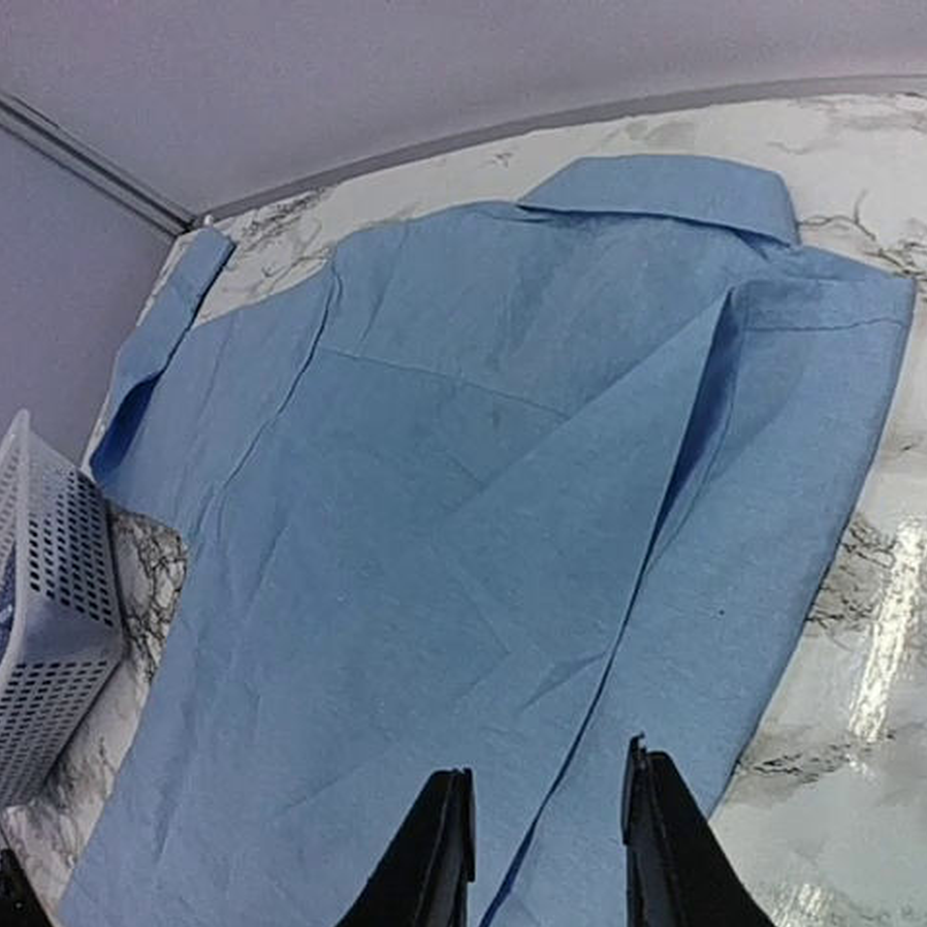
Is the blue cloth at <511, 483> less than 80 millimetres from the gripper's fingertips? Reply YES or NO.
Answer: NO.
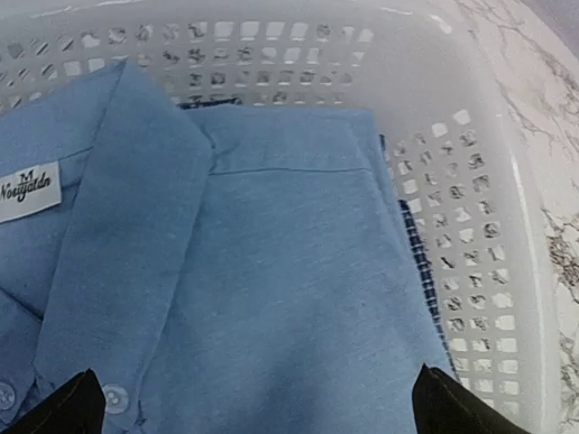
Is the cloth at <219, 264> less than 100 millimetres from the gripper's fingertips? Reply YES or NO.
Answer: YES.
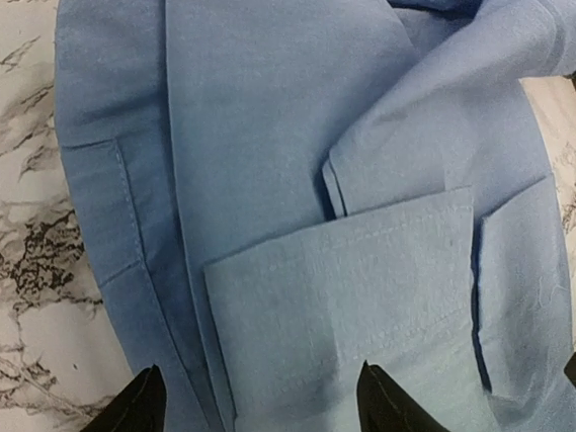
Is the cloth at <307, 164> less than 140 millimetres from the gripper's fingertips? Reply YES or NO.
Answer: YES.
